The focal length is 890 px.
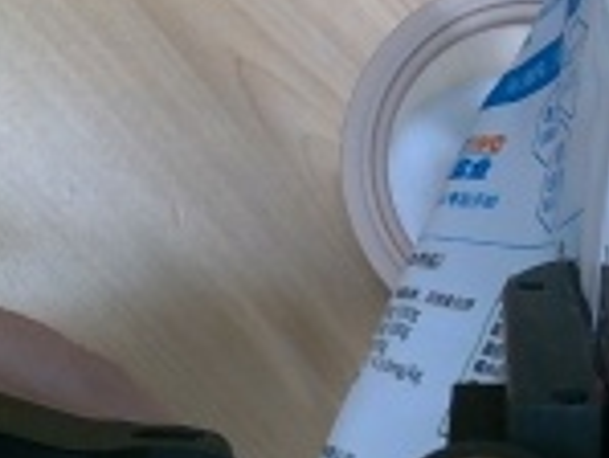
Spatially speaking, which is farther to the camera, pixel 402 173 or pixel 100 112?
pixel 100 112

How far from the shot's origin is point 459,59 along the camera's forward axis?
187mm

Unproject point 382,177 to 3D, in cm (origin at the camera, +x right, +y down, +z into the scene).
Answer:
(1.6, -1.0, 18.6)

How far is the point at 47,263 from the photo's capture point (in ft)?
0.961

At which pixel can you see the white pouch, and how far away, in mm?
(541, 165), 140 mm

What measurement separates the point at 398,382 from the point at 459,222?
0.029m

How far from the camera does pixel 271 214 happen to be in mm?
283

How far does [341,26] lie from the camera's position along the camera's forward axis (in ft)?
0.930

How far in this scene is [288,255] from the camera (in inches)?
11.07

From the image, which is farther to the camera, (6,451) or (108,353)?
(108,353)

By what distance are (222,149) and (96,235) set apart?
46 millimetres

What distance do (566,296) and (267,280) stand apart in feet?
0.591

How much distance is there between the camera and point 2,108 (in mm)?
298

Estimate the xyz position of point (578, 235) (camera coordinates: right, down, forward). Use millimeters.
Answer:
(38, 1, 119)

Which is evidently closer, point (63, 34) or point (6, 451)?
point (6, 451)

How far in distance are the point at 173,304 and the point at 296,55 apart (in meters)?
0.085

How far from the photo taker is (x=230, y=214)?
0.934 ft

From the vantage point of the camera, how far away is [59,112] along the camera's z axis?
0.295 metres
